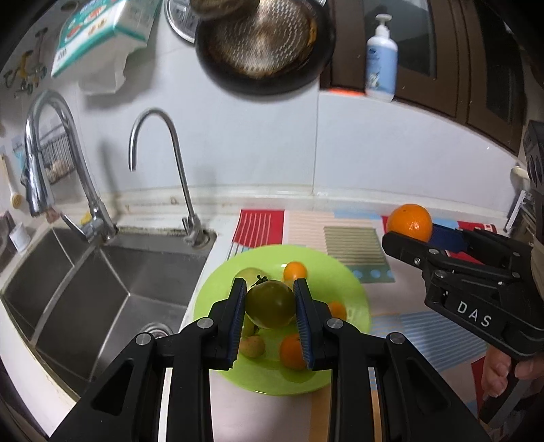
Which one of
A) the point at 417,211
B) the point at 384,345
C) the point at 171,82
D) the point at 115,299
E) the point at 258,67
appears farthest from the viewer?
the point at 115,299

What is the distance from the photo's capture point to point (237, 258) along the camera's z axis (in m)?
0.311

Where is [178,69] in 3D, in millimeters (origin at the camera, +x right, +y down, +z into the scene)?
(-169, -300, 274)

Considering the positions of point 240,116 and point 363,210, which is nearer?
point 240,116

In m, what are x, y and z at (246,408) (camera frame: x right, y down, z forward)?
(-0.023, 0.181, 0.156)

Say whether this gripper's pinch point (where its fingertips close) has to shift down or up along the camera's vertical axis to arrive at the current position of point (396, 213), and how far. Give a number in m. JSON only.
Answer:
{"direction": "up", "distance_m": 0.049}

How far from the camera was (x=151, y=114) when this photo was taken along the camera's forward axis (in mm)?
196

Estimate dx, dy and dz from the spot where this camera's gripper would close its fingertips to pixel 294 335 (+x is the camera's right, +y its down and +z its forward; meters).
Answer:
(0.026, 0.073, 0.067)

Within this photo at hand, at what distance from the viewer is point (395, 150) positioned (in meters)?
0.336

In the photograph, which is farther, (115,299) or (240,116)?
(115,299)

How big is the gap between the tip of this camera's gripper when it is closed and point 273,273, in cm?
17.6

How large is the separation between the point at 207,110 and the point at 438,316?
1.720 feet

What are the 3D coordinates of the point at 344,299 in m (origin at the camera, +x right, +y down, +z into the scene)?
(0.100, 0.090, 0.254)

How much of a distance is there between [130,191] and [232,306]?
1.721ft

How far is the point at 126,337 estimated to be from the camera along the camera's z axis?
400 mm

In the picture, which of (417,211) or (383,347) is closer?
(383,347)

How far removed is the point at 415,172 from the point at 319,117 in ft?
0.787

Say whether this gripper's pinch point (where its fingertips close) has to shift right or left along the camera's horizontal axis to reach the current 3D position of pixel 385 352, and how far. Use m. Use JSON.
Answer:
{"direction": "right", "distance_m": 0.042}

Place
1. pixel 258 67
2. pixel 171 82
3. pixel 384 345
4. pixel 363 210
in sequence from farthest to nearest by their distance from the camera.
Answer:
pixel 363 210 → pixel 171 82 → pixel 258 67 → pixel 384 345

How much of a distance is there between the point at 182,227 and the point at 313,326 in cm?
40.5

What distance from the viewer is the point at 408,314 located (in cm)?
23.4

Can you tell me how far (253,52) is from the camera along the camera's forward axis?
22.6cm

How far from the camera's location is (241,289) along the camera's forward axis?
105 mm

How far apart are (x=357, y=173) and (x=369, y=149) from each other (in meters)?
0.057

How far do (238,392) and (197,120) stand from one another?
0.430m

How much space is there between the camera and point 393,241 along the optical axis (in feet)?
0.442

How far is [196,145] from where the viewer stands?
0.375 meters
